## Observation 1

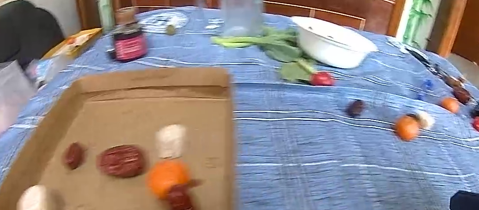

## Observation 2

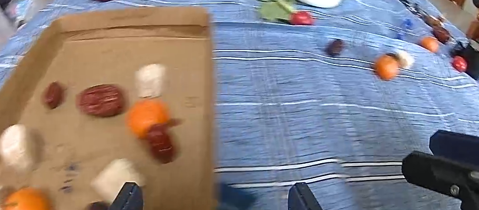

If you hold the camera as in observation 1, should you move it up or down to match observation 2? down
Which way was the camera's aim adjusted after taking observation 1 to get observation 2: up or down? down
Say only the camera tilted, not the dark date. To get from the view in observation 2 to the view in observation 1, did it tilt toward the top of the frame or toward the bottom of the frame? toward the top of the frame
